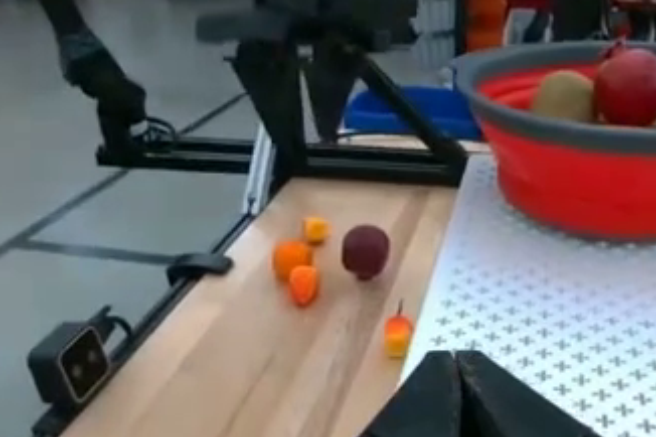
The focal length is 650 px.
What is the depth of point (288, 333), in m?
0.546
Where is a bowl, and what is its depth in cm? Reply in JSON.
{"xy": [614, 182], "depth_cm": 33.2}
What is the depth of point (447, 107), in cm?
270.7
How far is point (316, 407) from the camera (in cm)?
46.7
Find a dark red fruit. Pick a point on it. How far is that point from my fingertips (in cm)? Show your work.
Where the fingertips would meet: at (452, 379), depth ≈ 10.9 cm
Dark red fruit: at (365, 252), depth ≈ 58.7 cm
Forward = object depth − fingertip depth = 58.7 − 10.9 = 47.8 cm
Right of the fingertips ≈ -3.2 cm
Down from the fingertips ≈ -3.3 cm
Total distance = √(forward² + right² + down²) = √(47.8² + (-3.2)² + (-3.3)²) = 48.0 cm
